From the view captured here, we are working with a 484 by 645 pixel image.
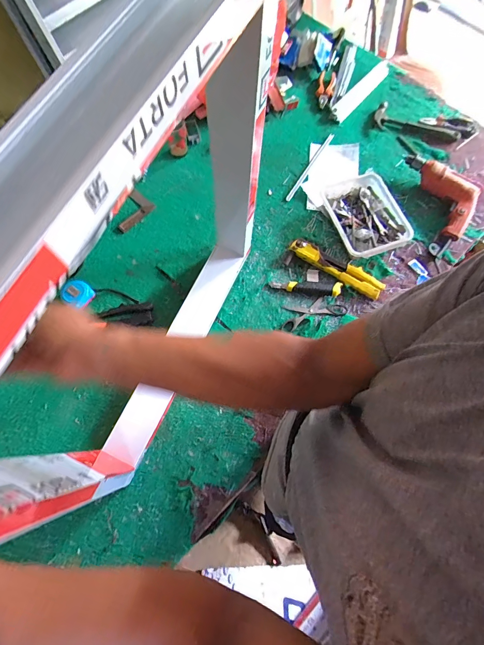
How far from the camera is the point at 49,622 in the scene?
0.769ft

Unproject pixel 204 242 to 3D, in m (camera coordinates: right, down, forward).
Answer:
(-0.099, -0.212, 0.907)

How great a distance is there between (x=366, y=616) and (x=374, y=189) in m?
0.916

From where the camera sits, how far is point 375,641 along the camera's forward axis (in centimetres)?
19.2

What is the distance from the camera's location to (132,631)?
262 mm

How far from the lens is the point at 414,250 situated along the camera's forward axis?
881mm

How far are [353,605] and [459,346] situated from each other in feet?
0.573

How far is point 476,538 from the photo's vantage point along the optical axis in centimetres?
16.9

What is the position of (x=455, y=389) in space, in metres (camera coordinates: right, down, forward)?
(0.134, 0.042, 0.215)

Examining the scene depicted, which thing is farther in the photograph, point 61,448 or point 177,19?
point 61,448

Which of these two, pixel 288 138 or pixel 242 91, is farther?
pixel 288 138

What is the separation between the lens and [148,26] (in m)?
0.452

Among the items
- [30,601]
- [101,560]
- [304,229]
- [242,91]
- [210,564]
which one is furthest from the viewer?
[210,564]

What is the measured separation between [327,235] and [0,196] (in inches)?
28.15

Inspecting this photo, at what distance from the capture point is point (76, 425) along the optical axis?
2.423 ft

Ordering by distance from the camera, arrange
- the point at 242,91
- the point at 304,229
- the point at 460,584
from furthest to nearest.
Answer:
the point at 304,229
the point at 242,91
the point at 460,584

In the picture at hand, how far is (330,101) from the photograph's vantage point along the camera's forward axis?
108.3 centimetres

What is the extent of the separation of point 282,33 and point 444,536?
1.297 m

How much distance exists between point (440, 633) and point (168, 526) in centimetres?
61.3

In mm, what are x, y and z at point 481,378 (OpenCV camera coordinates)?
(143, 33, 205)

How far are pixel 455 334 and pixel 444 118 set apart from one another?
45.07 inches

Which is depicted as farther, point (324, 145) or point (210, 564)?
point (210, 564)

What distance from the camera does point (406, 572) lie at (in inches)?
7.64
